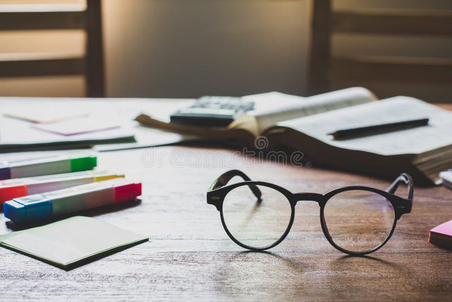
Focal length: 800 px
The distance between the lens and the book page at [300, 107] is 84.3 cm.
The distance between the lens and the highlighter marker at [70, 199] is 60.3 cm.
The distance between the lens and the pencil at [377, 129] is 78.3 cm.
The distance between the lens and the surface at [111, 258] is 54.9 cm.
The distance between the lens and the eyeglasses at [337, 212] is 63.1 cm.
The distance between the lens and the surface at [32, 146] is 78.2 cm.
